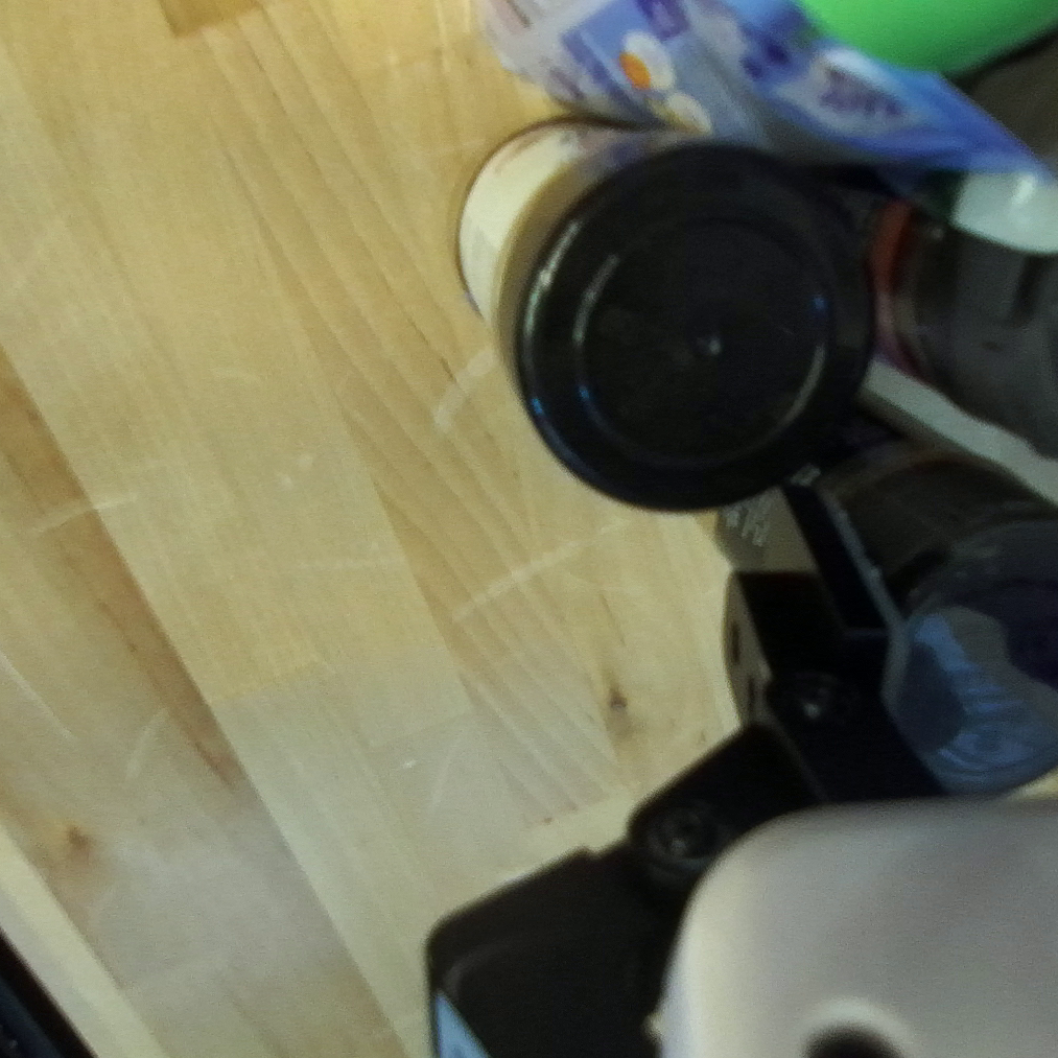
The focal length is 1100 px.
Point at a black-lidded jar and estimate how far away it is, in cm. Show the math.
Position in the image: (656, 249)
Edge pixels: (641, 504), (684, 135)
Size in pixels = sqrt((684 - 641)^2 + (504 - 135)^2) = 371 px
Physical size ≈ 4.3 cm
Depth = focal length * physical size / size in pixels = 1100 * 4.3 / 371 = 12.7 cm
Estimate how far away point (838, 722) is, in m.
0.12
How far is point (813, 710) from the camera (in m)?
0.12
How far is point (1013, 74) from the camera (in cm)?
11.5
